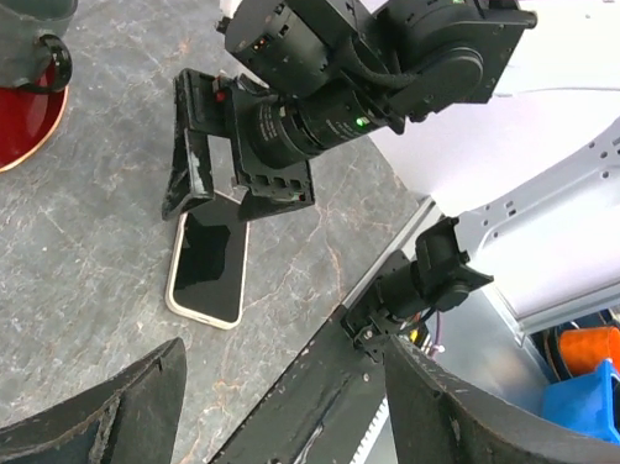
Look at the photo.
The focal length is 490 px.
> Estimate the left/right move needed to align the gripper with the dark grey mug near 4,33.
left: 0.211 m
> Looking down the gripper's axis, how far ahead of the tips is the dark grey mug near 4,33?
0.291 m
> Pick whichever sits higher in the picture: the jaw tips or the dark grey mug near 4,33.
the dark grey mug near 4,33
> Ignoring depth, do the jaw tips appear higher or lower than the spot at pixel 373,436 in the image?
higher
